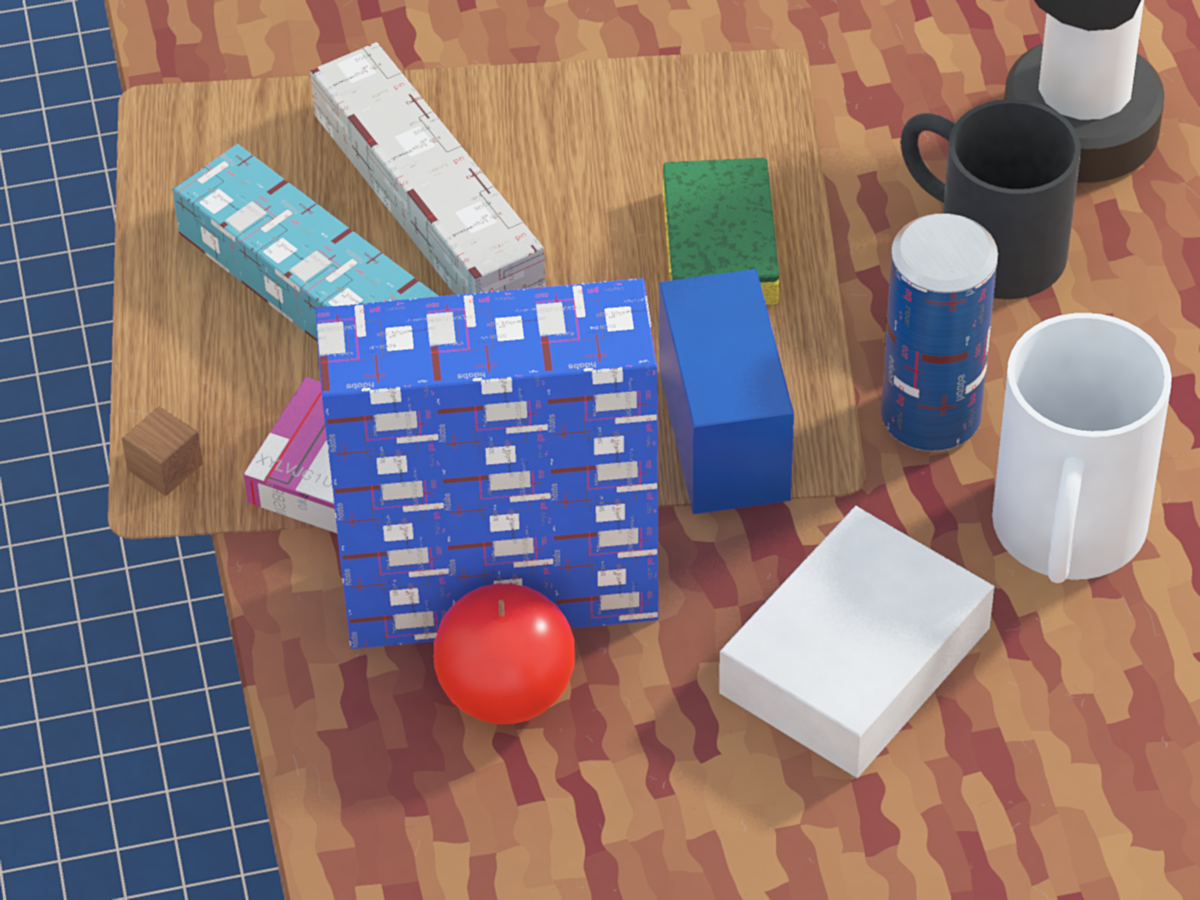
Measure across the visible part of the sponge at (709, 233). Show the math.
Physical size ≈ 5.8 cm
Endpoints: (667, 237), (774, 228)
Size in the image = √((774 − 667)² + (237 − 228)²) = 107 px
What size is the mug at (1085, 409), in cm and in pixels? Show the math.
Physical size ≈ 13.3 cm
Endpoints: (1067, 578), (1096, 314)
Size in the image = √((1096 − 1067)² + (578 − 314)²) = 266 px
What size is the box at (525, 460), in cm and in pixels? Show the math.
Physical size ≈ 15.7 cm
Endpoints: (331, 478), (657, 449)
Size in the image = √((657 − 331)² + (478 − 449)²) = 327 px
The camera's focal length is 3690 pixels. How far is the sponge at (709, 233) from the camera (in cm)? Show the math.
Distance from the camera = focal length × physical size ÷ size in the image = 3690 × 5.8 ÷ 107 = 200.0 cm
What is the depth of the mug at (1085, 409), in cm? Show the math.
Distance from the camera = focal length × physical size ÷ size in the image = 3690 × 13.3 ÷ 266 = 184.5 cm
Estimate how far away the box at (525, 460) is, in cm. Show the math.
Distance from the camera = focal length × physical size ÷ size in the image = 3690 × 15.7 ÷ 327 = 177.2 cm
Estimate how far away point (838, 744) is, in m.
1.803
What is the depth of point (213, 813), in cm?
275.5
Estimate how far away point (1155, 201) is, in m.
2.056
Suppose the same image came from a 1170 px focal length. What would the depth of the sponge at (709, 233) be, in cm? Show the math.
Distance from the camera = focal length × physical size ÷ size in the image = 1170 × 5.8 ÷ 107 = 63.4 cm
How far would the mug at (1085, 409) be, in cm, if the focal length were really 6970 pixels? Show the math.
Distance from the camera = focal length × physical size ÷ size in the image = 6970 × 13.3 ÷ 266 = 348.5 cm
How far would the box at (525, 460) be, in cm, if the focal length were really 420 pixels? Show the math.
Distance from the camera = focal length × physical size ÷ size in the image = 420 × 15.7 ÷ 327 = 20.2 cm
